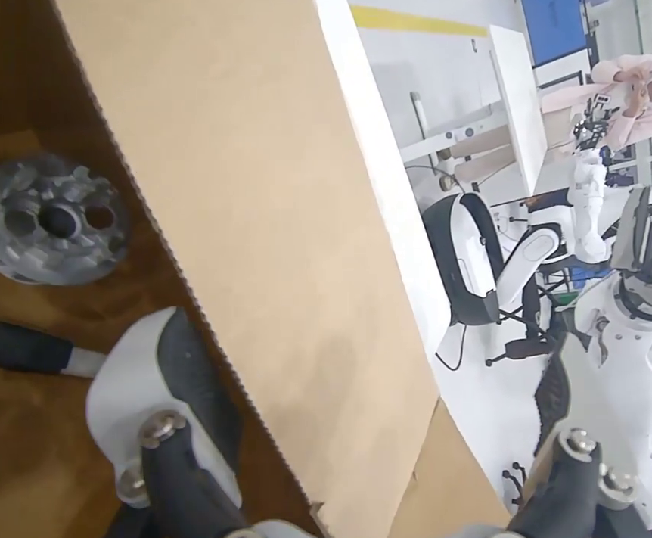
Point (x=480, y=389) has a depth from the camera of 248.3 centimeters.
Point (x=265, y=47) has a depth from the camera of 13.3 centimeters.
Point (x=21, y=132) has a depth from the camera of 22.3 centimeters.
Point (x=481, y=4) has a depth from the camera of 390.6 centimeters.
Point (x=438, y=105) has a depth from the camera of 257.6 centimeters.
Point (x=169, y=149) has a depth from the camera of 9.7 centimeters.
